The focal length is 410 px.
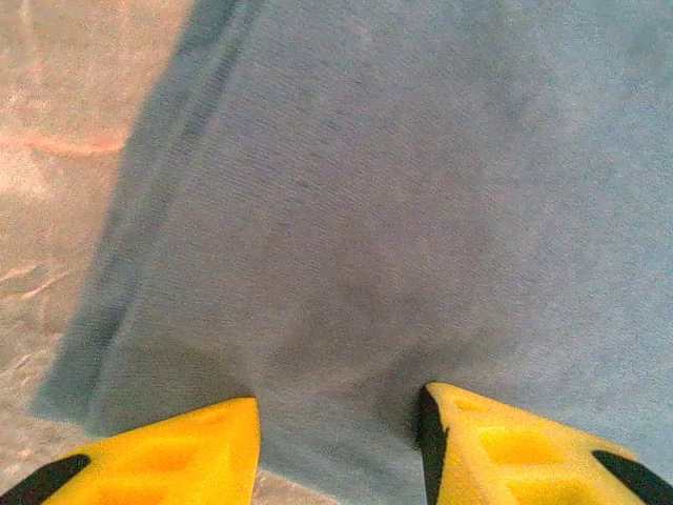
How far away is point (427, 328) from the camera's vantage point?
3.54 inches

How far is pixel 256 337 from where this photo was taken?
9.1 centimetres

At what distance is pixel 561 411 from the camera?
0.097 metres

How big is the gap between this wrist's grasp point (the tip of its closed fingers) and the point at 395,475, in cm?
2.8

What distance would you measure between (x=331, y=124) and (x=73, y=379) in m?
0.082

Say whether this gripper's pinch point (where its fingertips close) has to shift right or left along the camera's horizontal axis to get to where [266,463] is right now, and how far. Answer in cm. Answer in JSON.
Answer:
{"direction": "left", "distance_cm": 1.7}

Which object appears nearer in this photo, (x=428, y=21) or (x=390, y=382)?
(x=428, y=21)

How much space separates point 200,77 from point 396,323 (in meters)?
0.062

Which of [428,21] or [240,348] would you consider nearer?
[428,21]

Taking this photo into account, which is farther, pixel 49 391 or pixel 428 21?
pixel 49 391

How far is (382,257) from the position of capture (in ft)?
0.277

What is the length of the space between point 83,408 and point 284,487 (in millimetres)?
53

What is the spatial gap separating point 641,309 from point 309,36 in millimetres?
88

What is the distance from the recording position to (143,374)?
9.4cm

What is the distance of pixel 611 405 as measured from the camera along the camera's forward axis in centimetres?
9.6

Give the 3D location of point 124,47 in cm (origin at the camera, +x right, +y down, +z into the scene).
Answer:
(-3.6, -3.6, 7.2)

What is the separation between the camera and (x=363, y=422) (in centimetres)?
9.8

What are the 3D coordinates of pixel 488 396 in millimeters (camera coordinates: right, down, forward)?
(37, 33, 96)

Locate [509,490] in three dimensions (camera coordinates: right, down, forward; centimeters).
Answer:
(2.4, 3.2, 5.4)

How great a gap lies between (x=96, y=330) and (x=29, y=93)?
0.160 ft

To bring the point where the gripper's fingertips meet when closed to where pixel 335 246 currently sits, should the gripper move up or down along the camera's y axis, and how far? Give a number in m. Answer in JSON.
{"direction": "up", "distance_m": 0.036}

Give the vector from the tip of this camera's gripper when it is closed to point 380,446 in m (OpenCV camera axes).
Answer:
(0.011, 0.012, 0.007)

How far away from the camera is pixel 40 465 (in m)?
0.102

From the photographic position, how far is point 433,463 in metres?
0.080

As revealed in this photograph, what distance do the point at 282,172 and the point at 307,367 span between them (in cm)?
4.4
